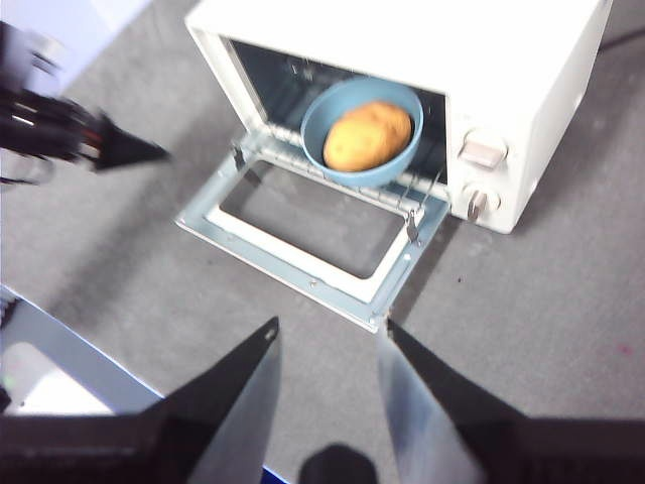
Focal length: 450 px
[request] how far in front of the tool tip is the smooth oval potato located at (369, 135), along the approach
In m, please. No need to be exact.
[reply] That'd be 0.33 m.
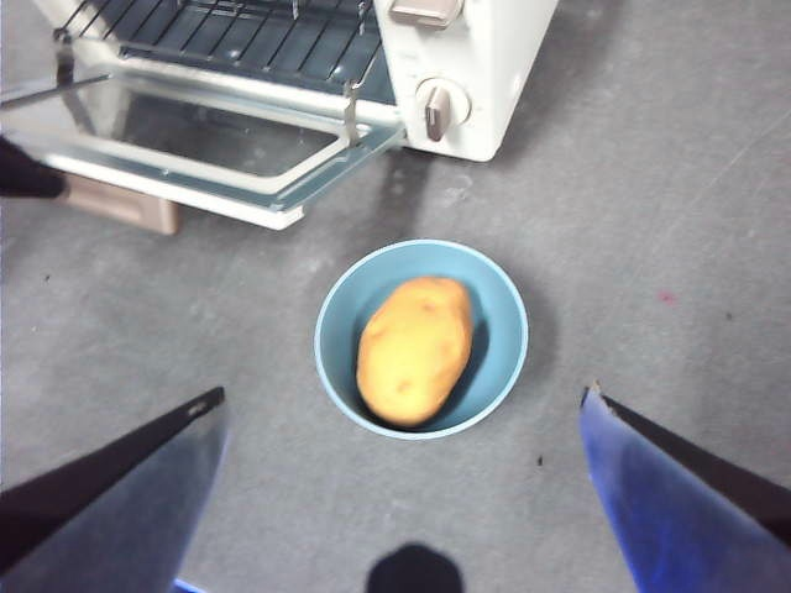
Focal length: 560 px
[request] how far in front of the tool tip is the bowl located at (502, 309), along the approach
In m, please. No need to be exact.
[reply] That'd be 0.19 m.
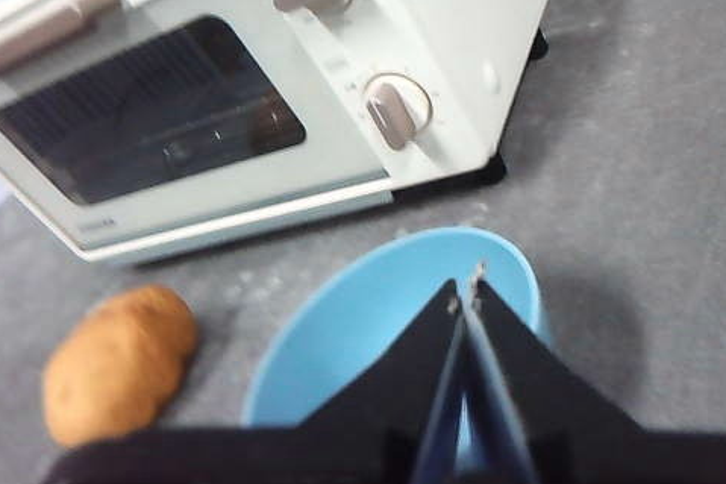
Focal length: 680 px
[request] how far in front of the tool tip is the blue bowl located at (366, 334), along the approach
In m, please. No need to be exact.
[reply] That'd be 0.14 m.
